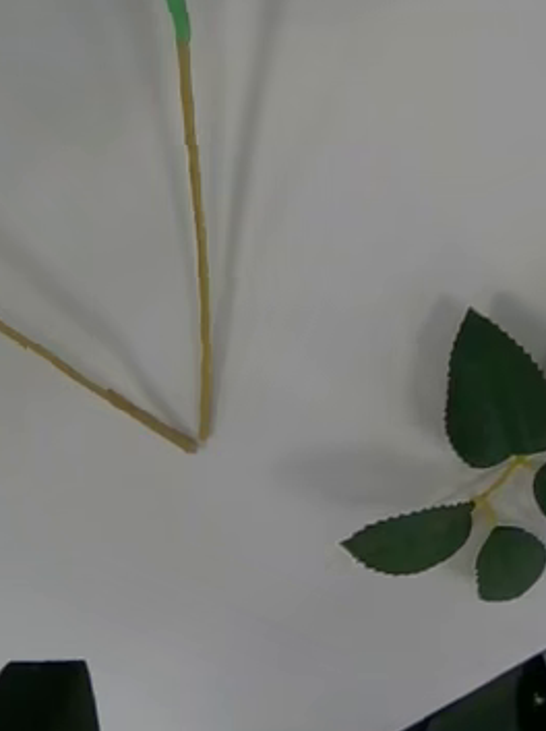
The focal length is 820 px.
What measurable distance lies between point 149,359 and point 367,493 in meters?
0.087

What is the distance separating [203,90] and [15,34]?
52 millimetres

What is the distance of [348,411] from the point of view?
263mm

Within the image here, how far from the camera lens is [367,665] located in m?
0.344

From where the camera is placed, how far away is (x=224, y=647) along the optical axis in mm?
357

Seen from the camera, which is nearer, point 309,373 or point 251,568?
point 309,373

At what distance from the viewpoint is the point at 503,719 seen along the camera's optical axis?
1.726 feet

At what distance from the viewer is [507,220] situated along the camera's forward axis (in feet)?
0.690

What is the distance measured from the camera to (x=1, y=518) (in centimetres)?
33.6

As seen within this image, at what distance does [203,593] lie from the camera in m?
0.337

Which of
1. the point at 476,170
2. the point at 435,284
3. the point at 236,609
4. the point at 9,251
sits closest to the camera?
the point at 476,170

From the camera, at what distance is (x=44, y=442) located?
30.3 cm

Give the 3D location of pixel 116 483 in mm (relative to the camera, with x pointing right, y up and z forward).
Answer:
(-57, -42, 308)

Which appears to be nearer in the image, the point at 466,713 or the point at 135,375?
the point at 135,375

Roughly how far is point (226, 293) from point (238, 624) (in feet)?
0.528

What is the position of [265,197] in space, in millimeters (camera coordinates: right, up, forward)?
(-2, 47, 222)

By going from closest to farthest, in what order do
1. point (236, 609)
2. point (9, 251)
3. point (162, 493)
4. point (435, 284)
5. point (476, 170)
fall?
point (476, 170), point (435, 284), point (9, 251), point (162, 493), point (236, 609)

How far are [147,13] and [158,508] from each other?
182mm

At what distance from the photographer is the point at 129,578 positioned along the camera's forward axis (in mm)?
342

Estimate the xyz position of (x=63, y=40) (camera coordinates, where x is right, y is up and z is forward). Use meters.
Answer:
(-0.055, 0.085, 0.207)

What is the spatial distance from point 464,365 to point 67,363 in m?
0.132

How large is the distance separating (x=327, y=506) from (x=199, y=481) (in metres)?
0.046

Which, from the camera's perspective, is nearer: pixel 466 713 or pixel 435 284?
pixel 435 284
